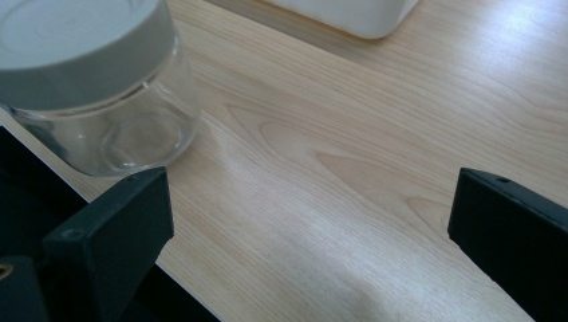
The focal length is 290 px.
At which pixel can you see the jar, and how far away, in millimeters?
(101,87), 107 millimeters

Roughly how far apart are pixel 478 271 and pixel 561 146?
0.108 meters

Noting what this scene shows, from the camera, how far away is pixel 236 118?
0.194m

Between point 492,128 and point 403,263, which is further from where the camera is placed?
point 492,128

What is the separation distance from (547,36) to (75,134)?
342 millimetres

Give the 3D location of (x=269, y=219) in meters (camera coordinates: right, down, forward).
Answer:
(-0.007, 0.031, 0.155)

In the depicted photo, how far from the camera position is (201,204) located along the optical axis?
0.160 m

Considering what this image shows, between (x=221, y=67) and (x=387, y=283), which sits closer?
(x=387, y=283)

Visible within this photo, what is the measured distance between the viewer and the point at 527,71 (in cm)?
21.8

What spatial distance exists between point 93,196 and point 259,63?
0.473 feet

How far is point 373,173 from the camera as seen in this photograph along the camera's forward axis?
170 mm

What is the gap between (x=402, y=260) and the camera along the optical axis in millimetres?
143

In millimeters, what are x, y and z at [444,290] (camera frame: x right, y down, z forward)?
(75, 61, 135)

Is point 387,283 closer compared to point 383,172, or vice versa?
point 387,283

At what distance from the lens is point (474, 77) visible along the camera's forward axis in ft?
0.707

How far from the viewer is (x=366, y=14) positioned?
0.212m

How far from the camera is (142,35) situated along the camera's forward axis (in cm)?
10.7

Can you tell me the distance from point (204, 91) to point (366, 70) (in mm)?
121
